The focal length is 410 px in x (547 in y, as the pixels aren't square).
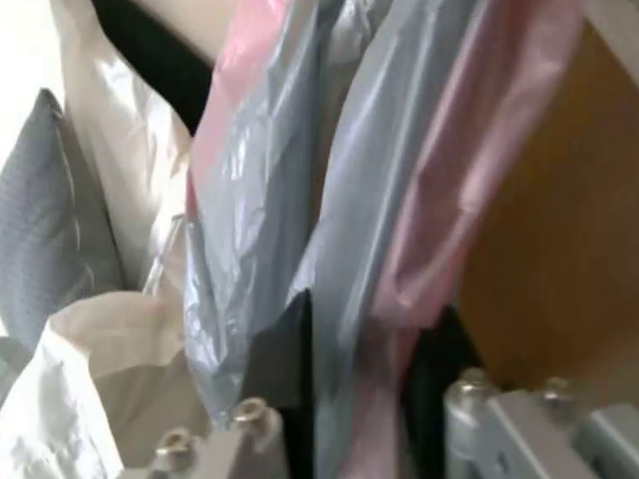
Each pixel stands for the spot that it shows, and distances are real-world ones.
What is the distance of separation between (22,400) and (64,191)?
0.34m

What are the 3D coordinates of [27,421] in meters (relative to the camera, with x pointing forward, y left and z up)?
(0.417, 0.299, -0.140)

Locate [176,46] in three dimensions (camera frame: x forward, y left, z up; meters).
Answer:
(0.807, 0.278, 0.281)

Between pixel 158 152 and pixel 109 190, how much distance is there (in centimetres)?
10.2

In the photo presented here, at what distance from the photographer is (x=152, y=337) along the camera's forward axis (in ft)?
1.61

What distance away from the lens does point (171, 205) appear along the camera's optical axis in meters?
0.71

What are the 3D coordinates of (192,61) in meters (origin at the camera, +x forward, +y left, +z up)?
(0.816, 0.249, 0.263)

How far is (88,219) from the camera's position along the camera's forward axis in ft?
2.32

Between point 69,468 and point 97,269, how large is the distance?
31.3cm

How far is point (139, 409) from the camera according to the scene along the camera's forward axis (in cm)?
48.0

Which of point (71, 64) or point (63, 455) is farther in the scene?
point (71, 64)

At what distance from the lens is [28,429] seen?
417 mm

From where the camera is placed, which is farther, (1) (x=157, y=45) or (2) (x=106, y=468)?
(1) (x=157, y=45)

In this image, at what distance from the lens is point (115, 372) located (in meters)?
0.44

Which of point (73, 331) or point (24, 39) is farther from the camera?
point (24, 39)

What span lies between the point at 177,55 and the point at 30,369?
0.53 meters

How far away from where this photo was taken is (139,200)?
745mm

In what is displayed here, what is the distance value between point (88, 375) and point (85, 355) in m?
0.02

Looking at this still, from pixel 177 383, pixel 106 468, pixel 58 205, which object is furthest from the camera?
pixel 58 205

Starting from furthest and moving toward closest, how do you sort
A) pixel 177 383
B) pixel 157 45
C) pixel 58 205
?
pixel 157 45
pixel 58 205
pixel 177 383

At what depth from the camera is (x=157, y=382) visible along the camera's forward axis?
0.49 meters

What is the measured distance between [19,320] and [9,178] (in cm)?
17.6

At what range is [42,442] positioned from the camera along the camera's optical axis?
419 millimetres
